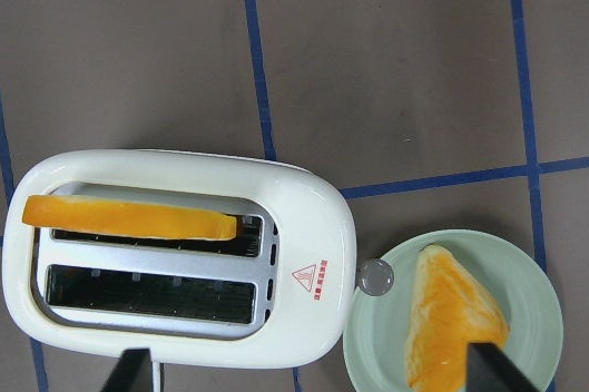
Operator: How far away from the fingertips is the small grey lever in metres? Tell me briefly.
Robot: Estimated at 0.185 m.
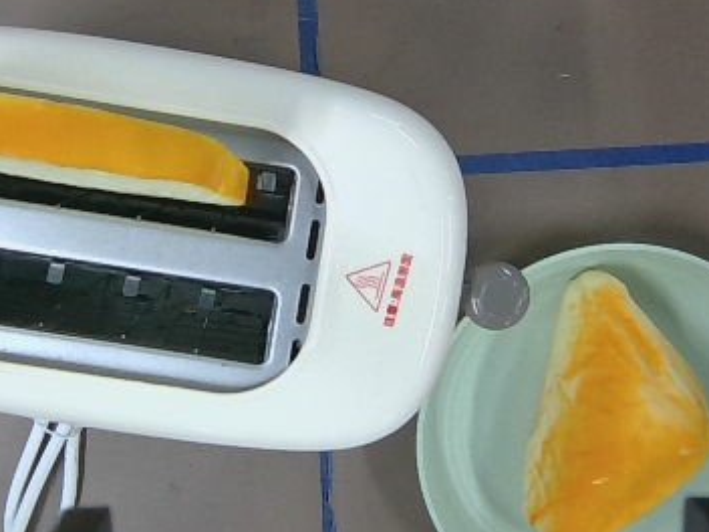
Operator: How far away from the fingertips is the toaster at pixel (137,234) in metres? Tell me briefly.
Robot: Estimated at 0.174 m.
